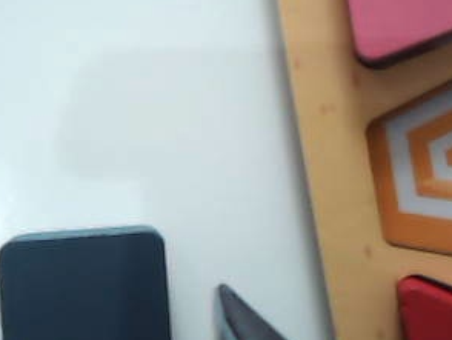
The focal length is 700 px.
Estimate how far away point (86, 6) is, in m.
0.144
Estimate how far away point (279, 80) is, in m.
0.141
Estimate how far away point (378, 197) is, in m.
0.137
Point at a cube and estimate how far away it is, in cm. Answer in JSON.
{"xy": [85, 316], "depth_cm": 13.4}
